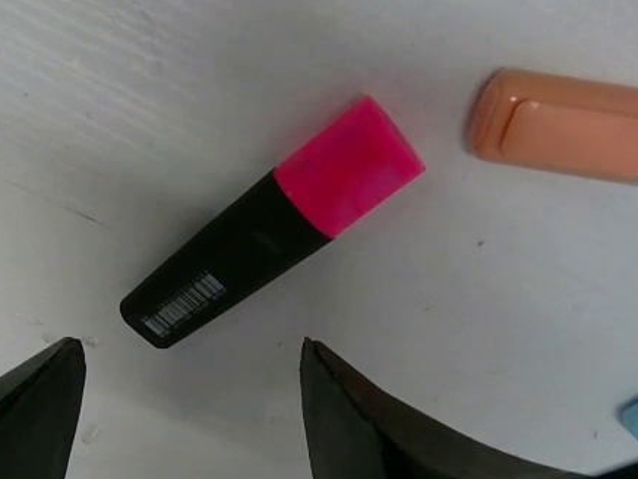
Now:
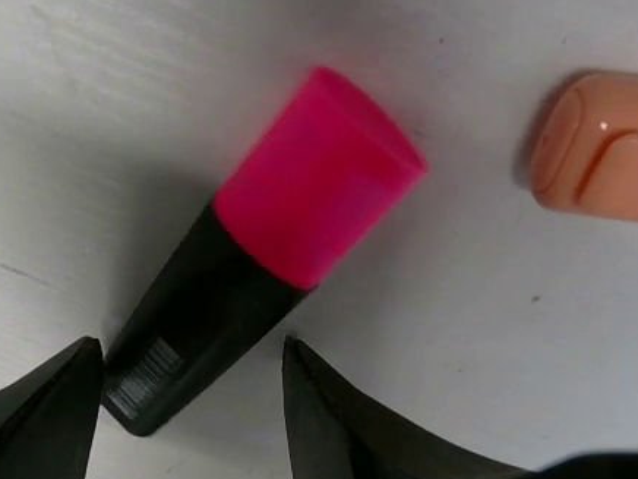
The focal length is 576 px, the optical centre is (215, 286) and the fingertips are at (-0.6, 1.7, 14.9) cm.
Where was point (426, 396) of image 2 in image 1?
[404, 335]
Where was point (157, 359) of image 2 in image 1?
[201, 290]
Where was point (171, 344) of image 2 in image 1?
[218, 279]
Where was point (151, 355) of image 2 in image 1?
[196, 287]
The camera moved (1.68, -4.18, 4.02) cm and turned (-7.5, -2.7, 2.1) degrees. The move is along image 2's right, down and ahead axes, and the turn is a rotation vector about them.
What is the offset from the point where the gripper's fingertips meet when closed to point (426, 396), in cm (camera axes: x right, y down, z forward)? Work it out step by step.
In image 1: (404, 335)
Lens distortion: small
Corrected for the turn = (404, 335) rotated by (7.5, 2.7, -2.1) degrees = (435, 252)
Parallax in y = 252 − 396 = -144 px
Pixels from centre = 252 − 286 = -34 px
Depth = (focal length × move down − pixels from centre × move ahead) / parallax = (576 × (-4.18) − (-34) × 4.02) / (-144) = (-2407.68 − (-136.68)) / (-144) = -2271 / (-144) = 15.8 cm
Right of the camera = (x − centre x) × depth / focal length = (426 − 215) × 15.8 / 576 = 5.8 cm
Down from the camera = (y − centre y) × depth / focal length = (396 − 286) × 15.8 / 576 = 3.0 cm
From the fingertips = (right, down, depth) − fingertips = (5.8, 3.0, 15.8) − (-0.6, 1.7, 14.9) = (6.4, 1.3, 0.9) cm
Is that point where the fingertips would close? no
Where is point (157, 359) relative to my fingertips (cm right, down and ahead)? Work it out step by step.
In image 1: (201, 290)
Lens distortion: small
Corrected for the turn = (201, 290) rotated by (7.5, 2.7, -2.1) degrees = (227, 214)
Parallax in y = 214 − 359 = -145 px
Pixels from centre = 214 − 286 = -72 px
Depth = (focal length × move down − pixels from centre × move ahead) / parallax = (576 × (-4.18) − (-72) × 4.02) / (-145) = (-2407.68 − (-289.44)) / (-145) = -2118.24 / (-145) = 14.6 cm
Right of the camera = (x − centre x) × depth / focal length = (157 − 215) × 14.6 / 576 = -1.5 cm
Down from the camera = (y − centre y) × depth / focal length = (359 − 286) × 14.6 / 576 = 1.9 cm
From the fingertips = (right, down, depth) − fingertips = (-1.5, 1.9, 14.6) − (-0.6, 1.7, 14.9) = (-0.9, 0.2, -0.3) cm
Is that point where the fingertips would close? yes
